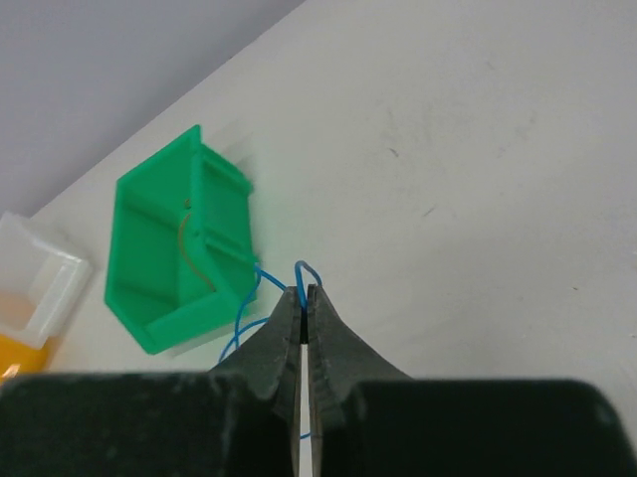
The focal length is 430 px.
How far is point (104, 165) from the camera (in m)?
0.67
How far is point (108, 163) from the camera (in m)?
0.67
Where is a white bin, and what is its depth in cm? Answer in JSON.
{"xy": [28, 273], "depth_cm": 63.6}
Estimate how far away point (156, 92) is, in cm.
63.2
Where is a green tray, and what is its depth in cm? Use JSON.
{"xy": [180, 278], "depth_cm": 45.6}
